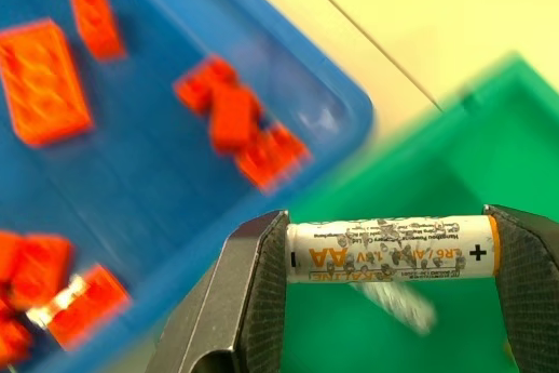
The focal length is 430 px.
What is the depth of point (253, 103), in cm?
22.4
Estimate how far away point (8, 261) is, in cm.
18.6
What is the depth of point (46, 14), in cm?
25.0
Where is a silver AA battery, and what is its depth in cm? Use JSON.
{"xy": [387, 249], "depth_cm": 9.4}
